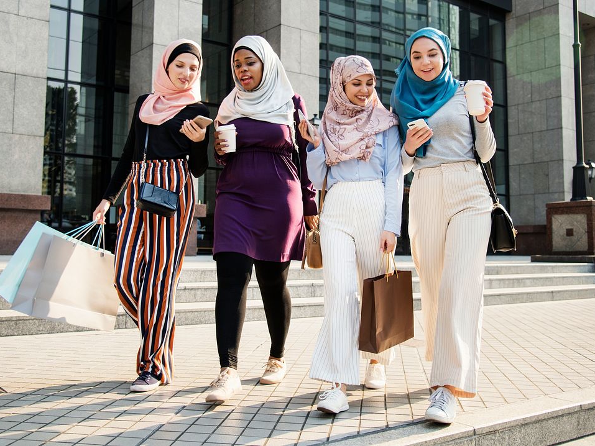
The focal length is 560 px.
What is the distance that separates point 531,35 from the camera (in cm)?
2082

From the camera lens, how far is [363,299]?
322 centimetres

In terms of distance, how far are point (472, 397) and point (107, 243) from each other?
12.4 m

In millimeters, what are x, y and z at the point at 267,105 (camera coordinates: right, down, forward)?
(-201, -777, 3726)

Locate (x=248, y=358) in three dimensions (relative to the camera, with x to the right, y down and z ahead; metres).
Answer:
(-0.41, 1.12, 4.70)

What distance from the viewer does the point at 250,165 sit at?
3680 mm

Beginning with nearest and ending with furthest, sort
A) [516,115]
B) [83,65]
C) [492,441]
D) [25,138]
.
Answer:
[492,441], [25,138], [83,65], [516,115]

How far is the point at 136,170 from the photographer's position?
12.7 feet

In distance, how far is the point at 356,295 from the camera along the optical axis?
3418 mm

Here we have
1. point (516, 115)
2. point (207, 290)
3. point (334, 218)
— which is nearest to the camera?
point (334, 218)

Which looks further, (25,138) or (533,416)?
(25,138)

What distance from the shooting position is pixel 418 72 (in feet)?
11.3

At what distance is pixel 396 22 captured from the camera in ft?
61.0

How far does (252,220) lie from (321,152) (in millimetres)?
619

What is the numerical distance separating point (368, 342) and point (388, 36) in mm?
16740

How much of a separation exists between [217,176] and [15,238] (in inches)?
257

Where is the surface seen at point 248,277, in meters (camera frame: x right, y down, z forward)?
(-0.31, 0.34, 3.58)

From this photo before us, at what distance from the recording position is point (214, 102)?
15.7 metres

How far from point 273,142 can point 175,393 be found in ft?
5.62

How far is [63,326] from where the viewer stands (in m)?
5.54

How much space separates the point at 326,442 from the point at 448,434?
24.5 inches

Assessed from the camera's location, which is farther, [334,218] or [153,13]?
[153,13]

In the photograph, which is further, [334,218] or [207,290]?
[207,290]
